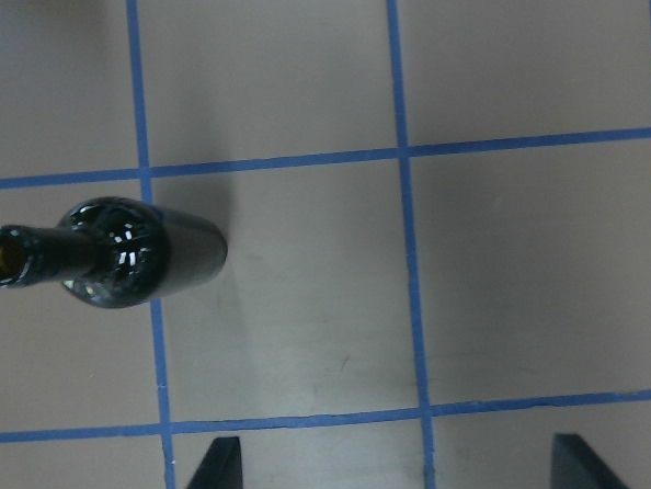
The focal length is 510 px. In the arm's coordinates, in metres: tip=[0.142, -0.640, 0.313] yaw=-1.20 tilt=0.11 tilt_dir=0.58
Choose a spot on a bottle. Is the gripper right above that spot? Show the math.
Bottle: pixel (117, 251)
Spot straight below the gripper: (375, 326)
Gap right in the picture ≈ -0.149 m
Gap up in the picture ≈ 0.066 m
Picture right, in the arm's axes = (cos(yaw), sin(yaw)) = (cos(-1.20), sin(-1.20)) = (0.362, -0.932)
Picture up, in the arm's axes = (-sin(yaw), cos(yaw)) = (0.932, 0.362)
Move = gap right * picture right + gap up * picture up = -0.149 * (0.362, -0.932) + 0.066 * (0.932, 0.362) = (0.008, 0.163) m
Target = tip + move = (0.142, -0.640) + (0.008, 0.163) = (0.150, -0.477) m
Distance to move = sqrt(0.008^2 + 0.163^2) = 0.163 m
Lined up (within 0.02 m)? 0.163 >= 0.02, so no
